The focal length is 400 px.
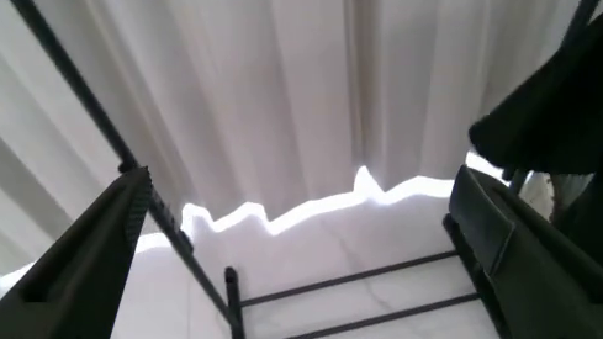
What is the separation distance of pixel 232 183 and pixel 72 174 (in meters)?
0.483

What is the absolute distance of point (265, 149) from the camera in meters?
1.208

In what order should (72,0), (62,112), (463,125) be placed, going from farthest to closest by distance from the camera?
(463,125) → (62,112) → (72,0)

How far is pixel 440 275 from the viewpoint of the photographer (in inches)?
45.84

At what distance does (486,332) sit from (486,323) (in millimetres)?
23

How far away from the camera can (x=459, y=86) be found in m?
1.127

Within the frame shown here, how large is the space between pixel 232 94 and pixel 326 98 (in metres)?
0.252

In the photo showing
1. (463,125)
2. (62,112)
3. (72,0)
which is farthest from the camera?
(463,125)

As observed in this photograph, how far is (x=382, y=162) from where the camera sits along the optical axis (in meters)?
1.284

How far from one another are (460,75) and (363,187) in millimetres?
450

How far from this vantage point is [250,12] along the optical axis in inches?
34.71

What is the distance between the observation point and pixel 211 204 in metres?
1.315

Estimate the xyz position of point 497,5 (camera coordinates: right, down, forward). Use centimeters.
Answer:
(44.7, -37.6, 97.6)

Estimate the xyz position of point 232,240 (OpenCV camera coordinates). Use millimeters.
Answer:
(-226, 231, 1265)

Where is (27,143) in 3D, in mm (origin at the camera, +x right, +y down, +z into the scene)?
(-747, -72, 1031)

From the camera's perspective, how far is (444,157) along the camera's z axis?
51.36 inches

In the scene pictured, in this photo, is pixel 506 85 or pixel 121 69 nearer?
pixel 121 69

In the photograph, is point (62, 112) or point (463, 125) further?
point (463, 125)

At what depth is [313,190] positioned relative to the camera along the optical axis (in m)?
1.338

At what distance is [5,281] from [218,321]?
737 mm

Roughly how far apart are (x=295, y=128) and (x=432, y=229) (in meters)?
0.523

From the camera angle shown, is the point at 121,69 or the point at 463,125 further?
the point at 463,125

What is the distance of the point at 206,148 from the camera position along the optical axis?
1.175 metres
